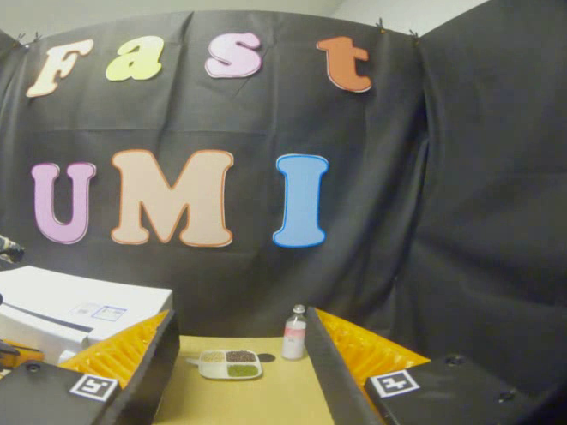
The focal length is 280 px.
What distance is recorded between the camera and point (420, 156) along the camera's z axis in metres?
0.806

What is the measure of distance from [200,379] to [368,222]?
0.670 metres

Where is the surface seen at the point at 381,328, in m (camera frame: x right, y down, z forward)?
(0.367, 0.472, 0.856)

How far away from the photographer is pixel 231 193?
2.478ft

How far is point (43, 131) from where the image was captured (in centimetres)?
62.1

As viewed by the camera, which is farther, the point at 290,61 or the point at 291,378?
the point at 290,61

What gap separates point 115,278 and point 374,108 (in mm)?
1047

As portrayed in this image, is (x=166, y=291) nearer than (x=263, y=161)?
Yes

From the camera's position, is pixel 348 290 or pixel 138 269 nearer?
pixel 138 269

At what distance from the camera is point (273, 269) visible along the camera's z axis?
0.783 meters

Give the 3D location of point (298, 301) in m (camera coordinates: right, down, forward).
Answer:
(0.052, 0.307, 0.793)

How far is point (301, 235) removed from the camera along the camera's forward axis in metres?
0.788

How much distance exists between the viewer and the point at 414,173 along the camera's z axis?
81.3 cm

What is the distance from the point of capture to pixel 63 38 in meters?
0.607

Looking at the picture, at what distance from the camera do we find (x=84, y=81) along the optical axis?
65.4cm

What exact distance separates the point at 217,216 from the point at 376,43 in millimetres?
978

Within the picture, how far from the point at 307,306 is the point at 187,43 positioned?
1.078 m

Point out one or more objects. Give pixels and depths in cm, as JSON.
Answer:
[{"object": "bottle", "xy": [295, 333], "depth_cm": 65.2}, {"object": "microwave oven", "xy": [76, 312], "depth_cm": 33.6}, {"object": "small divided dish", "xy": [230, 364], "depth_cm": 58.6}]
